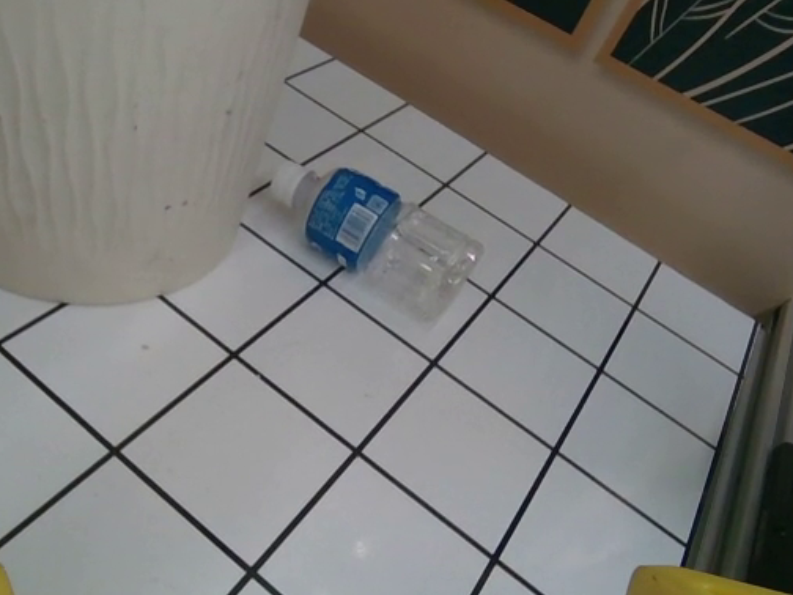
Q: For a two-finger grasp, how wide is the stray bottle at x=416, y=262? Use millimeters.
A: 64
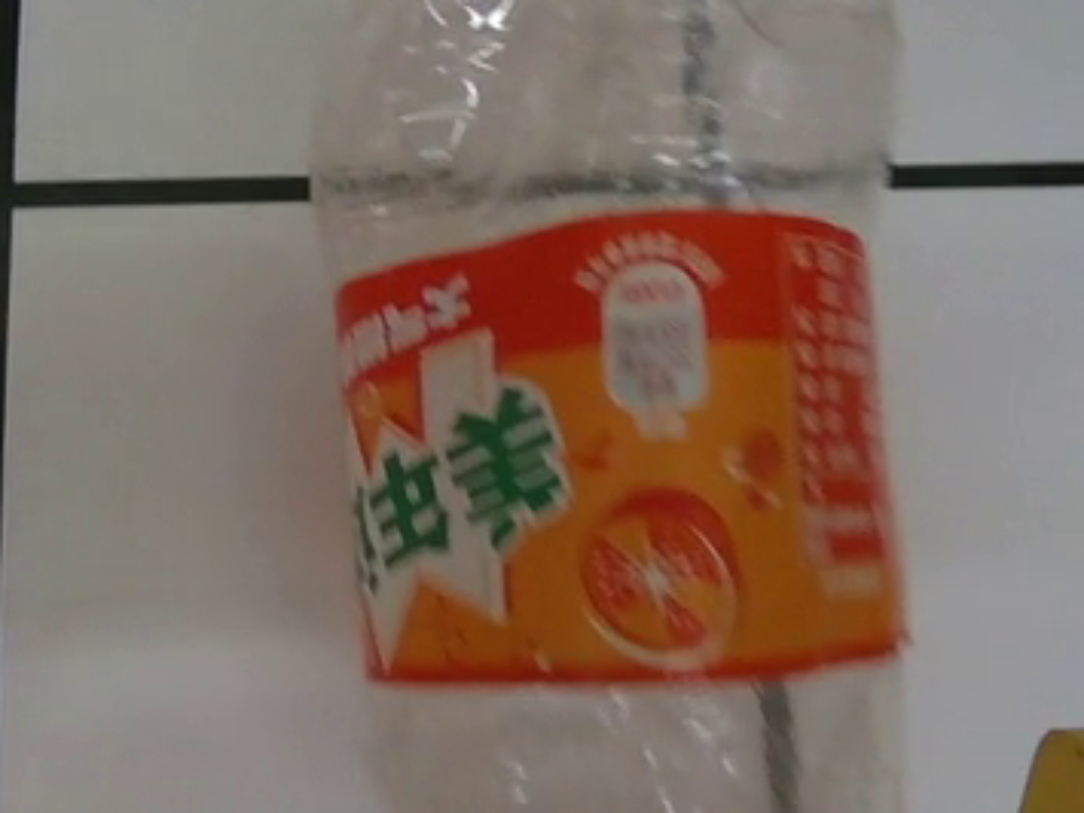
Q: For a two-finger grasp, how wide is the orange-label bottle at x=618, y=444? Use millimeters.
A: 52
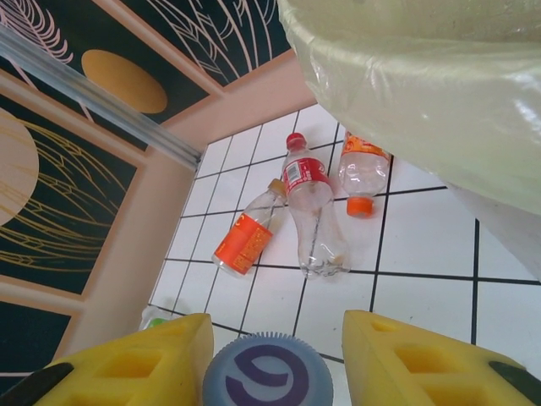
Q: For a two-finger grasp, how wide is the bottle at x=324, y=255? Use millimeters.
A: 59
